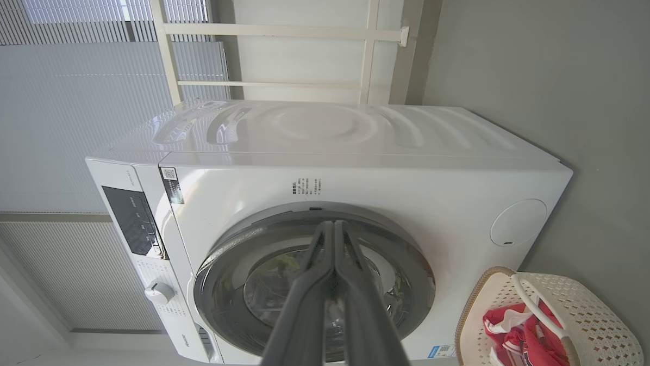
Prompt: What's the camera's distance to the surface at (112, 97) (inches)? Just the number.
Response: 42.3

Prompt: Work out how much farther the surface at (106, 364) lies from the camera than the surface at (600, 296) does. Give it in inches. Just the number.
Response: 48.4

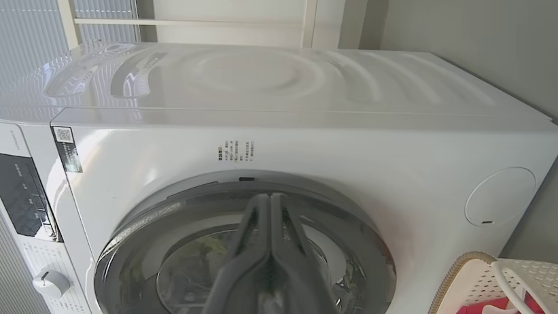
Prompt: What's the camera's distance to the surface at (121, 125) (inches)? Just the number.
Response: 15.1

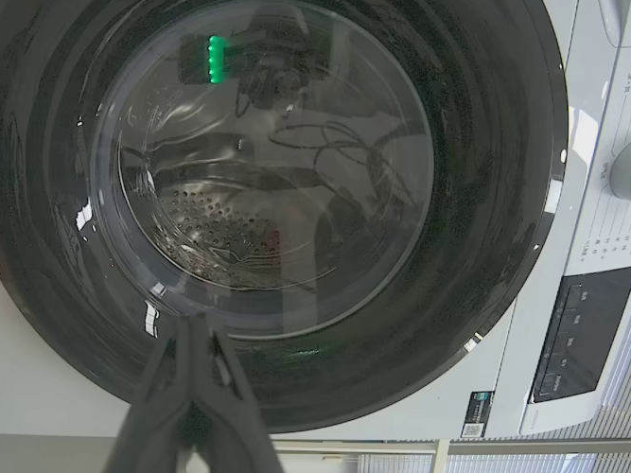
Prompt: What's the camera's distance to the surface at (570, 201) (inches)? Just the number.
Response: 16.6

